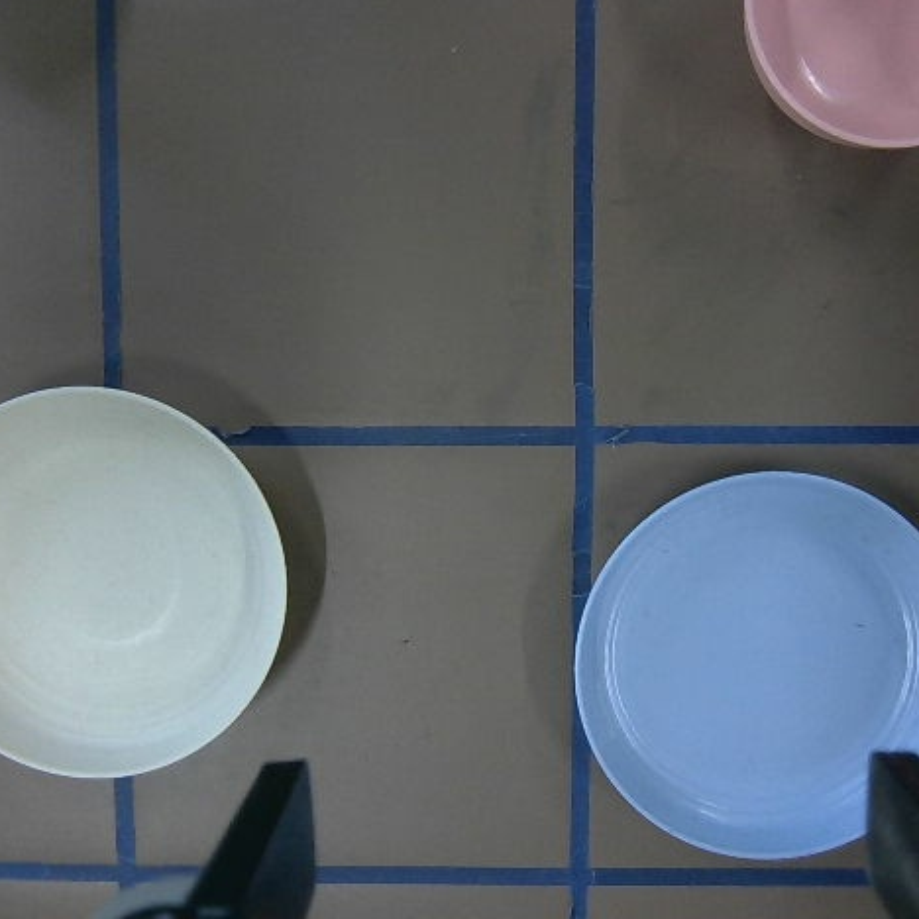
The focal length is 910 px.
fingertips—the cream plate @ (x=91, y=580) distance? Answer in a sentence.
The cream plate @ (x=91, y=580) sits 39.7 centimetres from the gripper's fingertips.
Euclidean distance, fingertips → the blue plate @ (x=772, y=664)? Answer in a sentence.
The straight-line distance between the gripper tips and the blue plate @ (x=772, y=664) is 35.4 centimetres.
